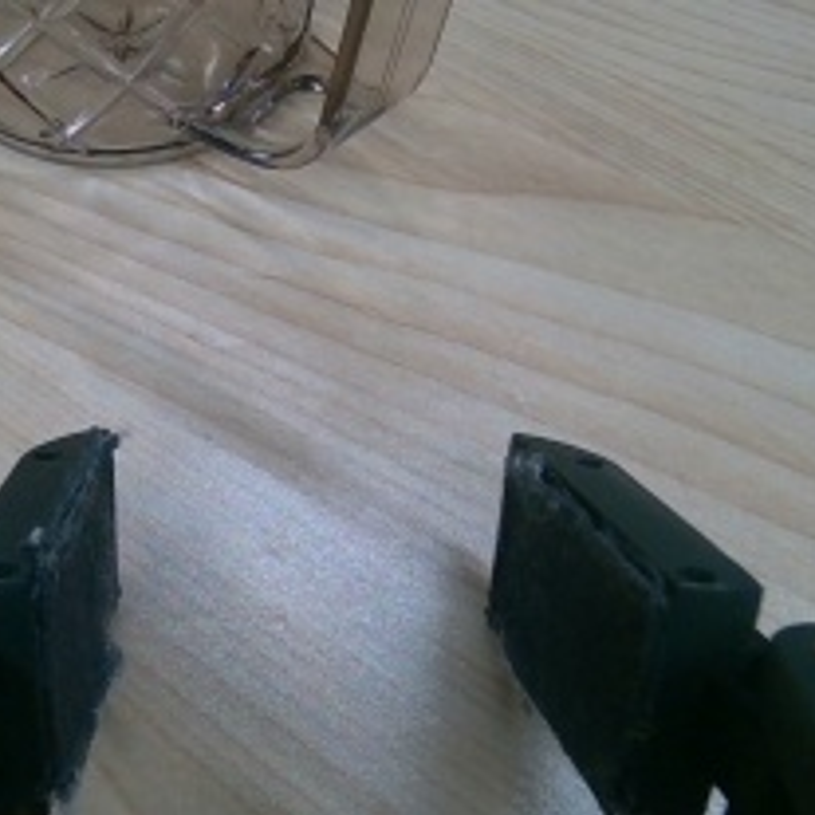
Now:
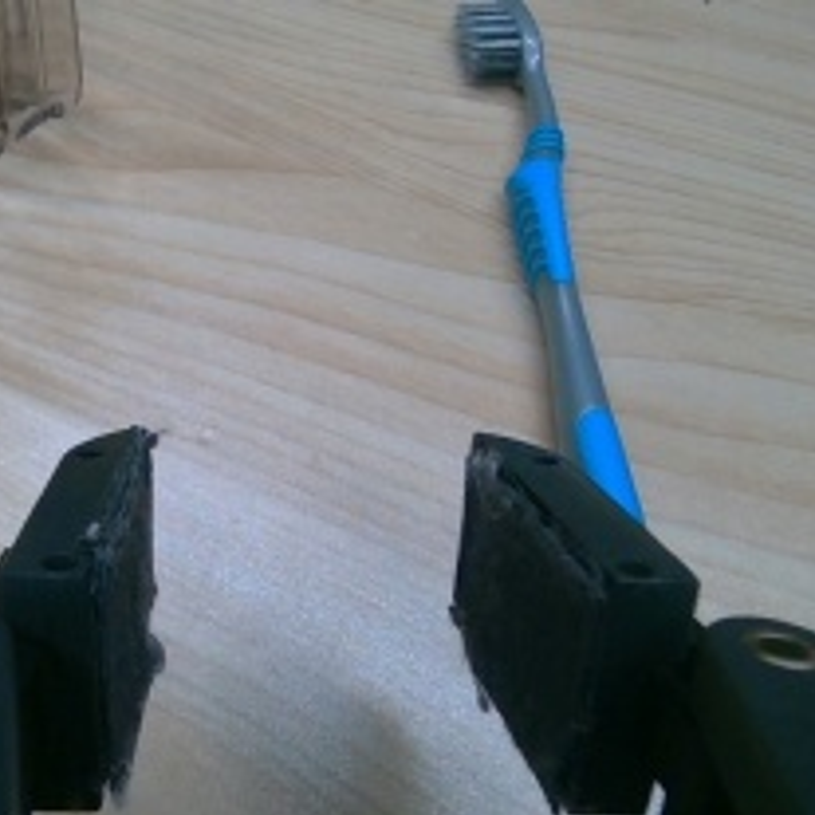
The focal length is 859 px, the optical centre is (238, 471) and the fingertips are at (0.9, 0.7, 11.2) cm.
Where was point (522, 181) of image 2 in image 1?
out of view
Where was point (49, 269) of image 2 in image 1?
[354, 326]
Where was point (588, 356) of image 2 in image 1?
out of view
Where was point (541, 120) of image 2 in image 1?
out of view
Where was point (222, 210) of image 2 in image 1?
[582, 261]
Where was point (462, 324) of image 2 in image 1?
out of view
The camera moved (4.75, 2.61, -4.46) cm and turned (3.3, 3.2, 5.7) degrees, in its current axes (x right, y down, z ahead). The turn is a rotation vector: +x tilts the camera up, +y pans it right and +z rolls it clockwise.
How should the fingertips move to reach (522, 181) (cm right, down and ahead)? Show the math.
Same point in image 1: out of view, so can't triangulate
Depth: about 17.7 cm
Right of the camera = (x - centre x) * depth / focal length = (522 - 238) * 17.7 / 859 = 5.9 cm
Down from the camera = (y - centre y) * depth / focal length = (181 - 471) * 17.7 / 859 = -6.0 cm
Offset = (right, down, depth) - fingertips = (5.9, -6.0, 17.7) - (0.9, 0.7, 11.2) = (5.0, -6.7, 6.5) cm
Is that point where the fingertips would close? no
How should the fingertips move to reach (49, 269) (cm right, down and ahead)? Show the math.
Same point in image 1: (354, 326)
Lens distortion: small
Corrected for the turn = (354, 326) rotated by (-3.3, -3.2, -5.7) degrees = (292, 369)
Shift in x = 292 - 49 = 243 px
Pixels from centre = 292 - 238 = 54 px
Depth = (focal length * move right - pixels from centre * move ahead) / shift = (859 * 4.75 - 54 * (-4.46)) / 243 = (4080.25 - (-240.84)) / 243 = 4321.09 / 243 = 17.8 cm
Right of the camera = (x - centre x) * depth / focal length = (49 - 238) * 17.8 / 859 = -3.9 cm
Down from the camera = (y - centre y) * depth / focal length = (269 - 471) * 17.8 / 859 = -4.2 cm
Offset = (right, down, depth) - fingertips = (-3.9, -4.2, 17.8) - (0.9, 0.7, 11.2) = (-4.8, -4.9, 6.6) cm
Is that point where the fingertips would close? no
